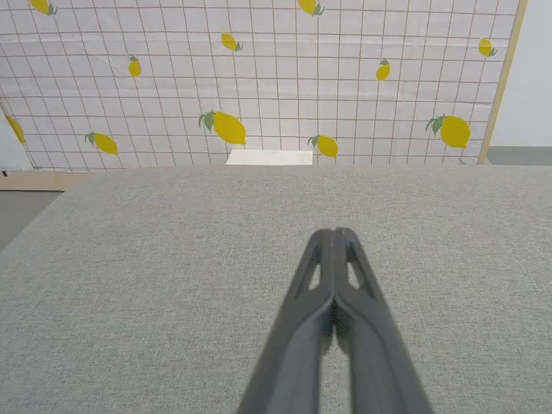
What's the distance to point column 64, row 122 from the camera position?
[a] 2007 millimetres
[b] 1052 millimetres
b
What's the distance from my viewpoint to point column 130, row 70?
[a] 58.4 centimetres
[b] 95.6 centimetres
b
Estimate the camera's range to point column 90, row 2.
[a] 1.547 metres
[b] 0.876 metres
b
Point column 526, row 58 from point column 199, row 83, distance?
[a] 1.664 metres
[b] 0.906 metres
b
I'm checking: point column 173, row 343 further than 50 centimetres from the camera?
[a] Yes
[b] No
b
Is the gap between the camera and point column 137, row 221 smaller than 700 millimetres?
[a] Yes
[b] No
a
